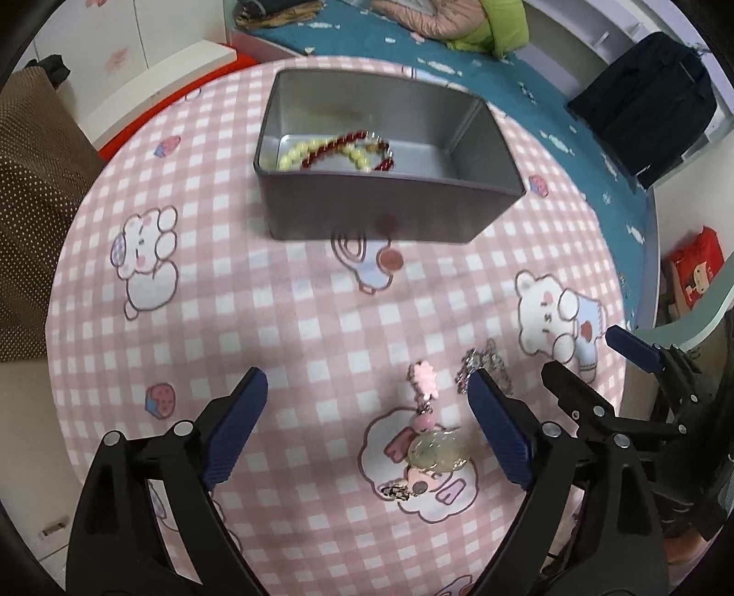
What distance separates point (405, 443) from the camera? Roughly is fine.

15cm

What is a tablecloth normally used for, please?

It is normally used to cover and protect or decorate a table.

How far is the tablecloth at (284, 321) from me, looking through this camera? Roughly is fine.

16cm

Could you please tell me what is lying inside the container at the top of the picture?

Yellow and dark red beaded jewelry

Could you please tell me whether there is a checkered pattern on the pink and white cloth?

Yes, the pink and white cloth has a checkered pattern.

